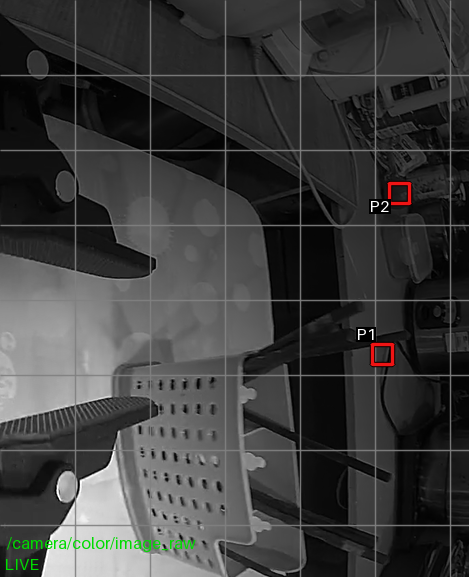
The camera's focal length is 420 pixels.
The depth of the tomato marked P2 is 901 mm.
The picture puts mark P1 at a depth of 792 mm.
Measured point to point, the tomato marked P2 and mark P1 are 378 mm apart.
